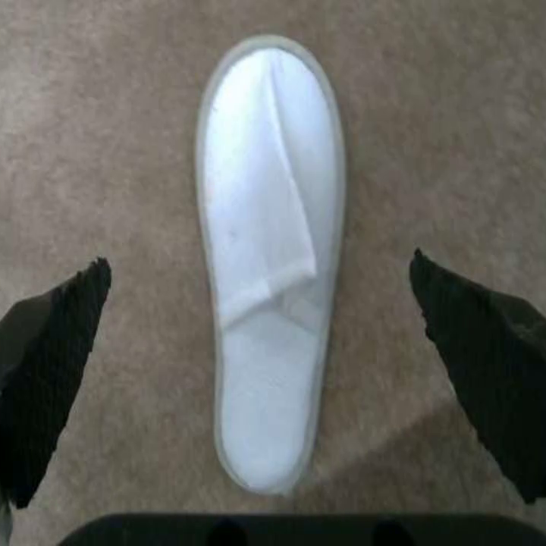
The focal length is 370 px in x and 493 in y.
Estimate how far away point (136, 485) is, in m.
0.356
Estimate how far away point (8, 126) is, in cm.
31.9
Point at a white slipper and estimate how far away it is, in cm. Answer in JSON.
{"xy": [270, 154], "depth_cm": 25.9}
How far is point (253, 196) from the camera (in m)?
0.272
